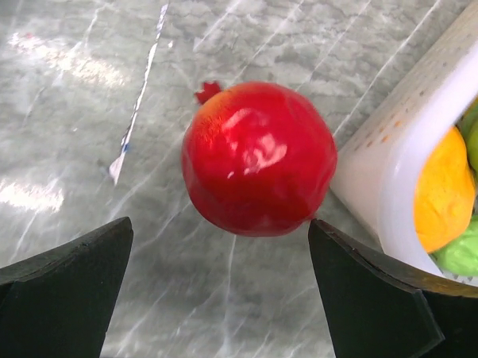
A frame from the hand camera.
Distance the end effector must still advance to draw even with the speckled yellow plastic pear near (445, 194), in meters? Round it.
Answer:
It's 0.02 m.
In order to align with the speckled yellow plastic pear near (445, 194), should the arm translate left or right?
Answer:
Should be right.
